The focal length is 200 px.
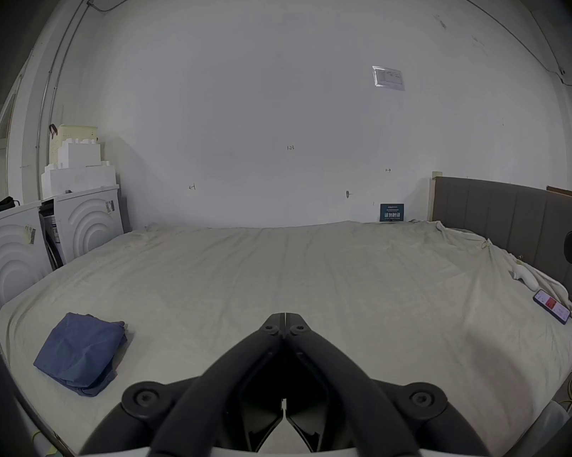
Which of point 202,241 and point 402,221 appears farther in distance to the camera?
point 402,221

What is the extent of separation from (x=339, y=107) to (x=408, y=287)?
1056 mm

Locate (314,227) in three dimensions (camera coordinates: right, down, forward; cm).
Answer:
(15.5, -0.7, 109.5)

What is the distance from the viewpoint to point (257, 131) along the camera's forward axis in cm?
109.9

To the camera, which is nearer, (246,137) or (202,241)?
(202,241)

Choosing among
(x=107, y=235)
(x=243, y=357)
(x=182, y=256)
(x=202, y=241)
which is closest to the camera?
(x=243, y=357)

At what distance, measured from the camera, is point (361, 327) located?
0.36m

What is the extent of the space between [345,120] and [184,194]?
1.12 meters

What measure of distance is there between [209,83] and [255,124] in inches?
17.63

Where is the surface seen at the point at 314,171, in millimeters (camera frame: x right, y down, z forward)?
(167, -338, 1147)

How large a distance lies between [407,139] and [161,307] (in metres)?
1.48

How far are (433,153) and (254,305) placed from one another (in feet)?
4.66

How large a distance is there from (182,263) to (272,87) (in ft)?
3.56

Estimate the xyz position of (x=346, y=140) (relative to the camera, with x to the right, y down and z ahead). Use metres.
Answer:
(0.358, -0.524, 1.091)

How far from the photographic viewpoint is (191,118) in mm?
1079

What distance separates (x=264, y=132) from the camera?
1100mm

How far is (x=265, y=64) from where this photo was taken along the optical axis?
3.199 feet

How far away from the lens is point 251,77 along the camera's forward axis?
1.00 metres

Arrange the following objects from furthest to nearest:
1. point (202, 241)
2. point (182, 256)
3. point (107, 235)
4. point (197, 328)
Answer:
point (107, 235) > point (202, 241) > point (182, 256) > point (197, 328)

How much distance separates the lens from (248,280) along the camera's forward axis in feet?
1.80

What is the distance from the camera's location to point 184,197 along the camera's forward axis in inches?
47.84

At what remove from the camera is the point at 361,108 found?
3.383 feet

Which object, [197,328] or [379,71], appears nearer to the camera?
[197,328]
